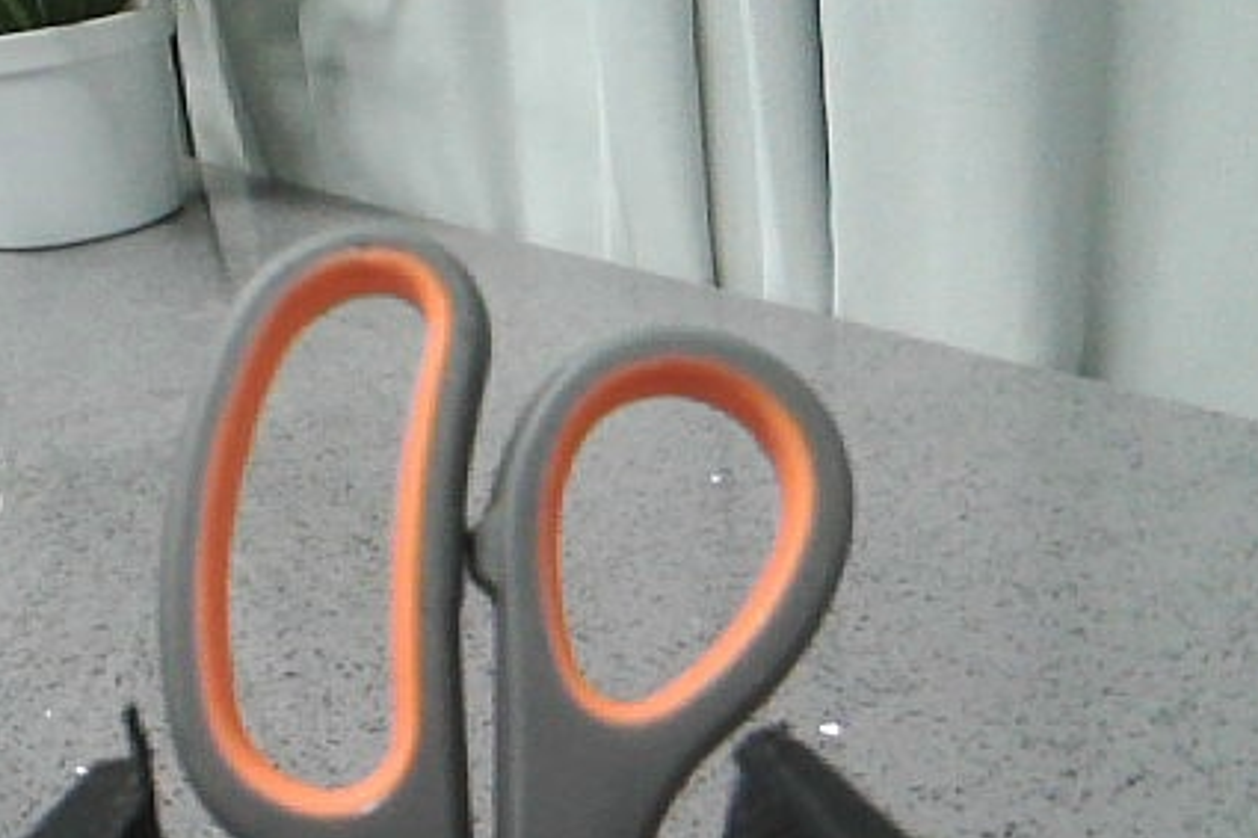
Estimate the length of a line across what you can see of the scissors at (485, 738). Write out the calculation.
Real size ≈ 3.9 cm
Opposite edges: (161, 614), (664, 807)
Apparent size = √((664 - 161)² + (807 - 614)²) = 539 px
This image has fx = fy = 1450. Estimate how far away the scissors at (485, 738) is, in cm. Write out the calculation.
Distance from the camera = focal length · real size / apparent size = 1450 · 3.9 / 539 = 10.5 cm
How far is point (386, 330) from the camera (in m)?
0.692
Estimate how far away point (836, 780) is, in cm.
10.3
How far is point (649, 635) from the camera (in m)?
0.401
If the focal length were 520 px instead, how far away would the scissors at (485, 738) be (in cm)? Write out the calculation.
Distance from the camera = focal length · real size / apparent size = 520 · 3.9 / 539 = 3.8 cm
